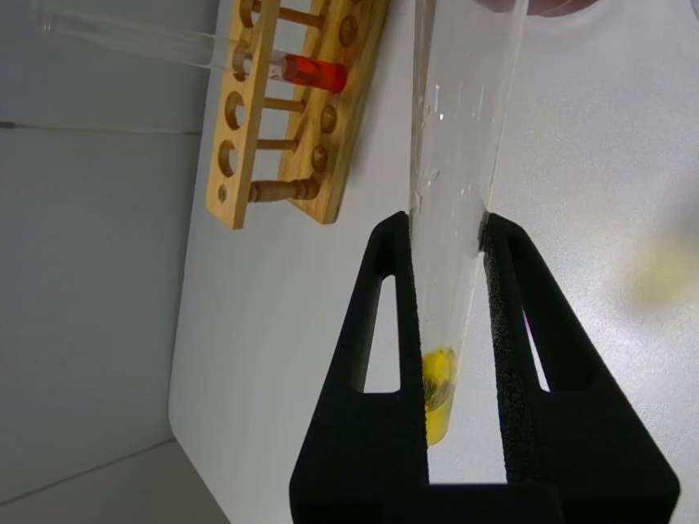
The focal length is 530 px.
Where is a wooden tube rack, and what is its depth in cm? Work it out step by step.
Position in the image: (344, 20)
Edges: (223, 82), (364, 102)
Size in the image = √((364 − 223)² + (102 − 82)²) = 142 px
True size ≈ 9.2 cm
Distance from the camera = focal length × true size ÷ size in the image = 530 × 9.2 ÷ 142 = 34.3 cm
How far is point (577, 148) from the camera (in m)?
0.26
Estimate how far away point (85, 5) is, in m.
0.42
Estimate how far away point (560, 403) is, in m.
0.08
